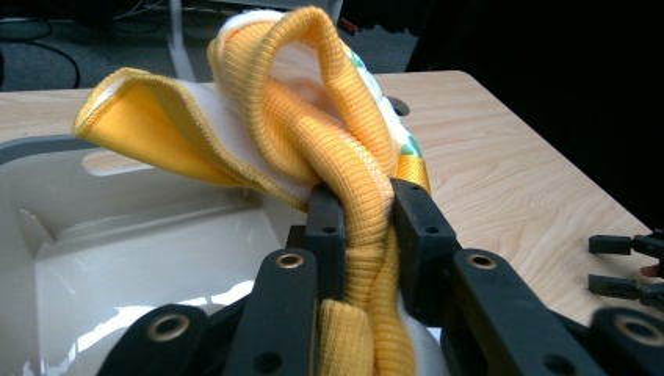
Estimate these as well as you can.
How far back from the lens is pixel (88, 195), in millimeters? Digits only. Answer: 251
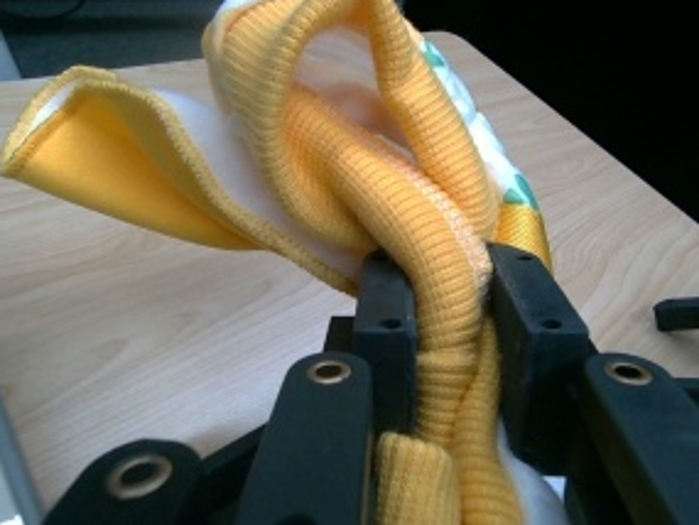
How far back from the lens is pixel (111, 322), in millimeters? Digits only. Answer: 283
